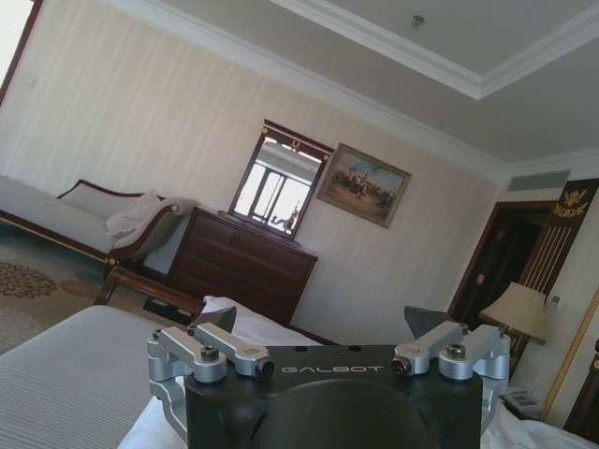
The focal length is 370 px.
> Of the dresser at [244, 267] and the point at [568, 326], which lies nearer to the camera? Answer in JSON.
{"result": "point at [568, 326]"}
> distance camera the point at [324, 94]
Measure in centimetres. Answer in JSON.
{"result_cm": 366.5}
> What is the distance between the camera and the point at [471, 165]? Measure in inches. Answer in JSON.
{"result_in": 150.2}
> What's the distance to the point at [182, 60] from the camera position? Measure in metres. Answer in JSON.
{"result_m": 3.548}
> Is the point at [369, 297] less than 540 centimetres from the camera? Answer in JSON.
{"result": true}
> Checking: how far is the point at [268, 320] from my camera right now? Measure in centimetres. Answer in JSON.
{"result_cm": 173.9}
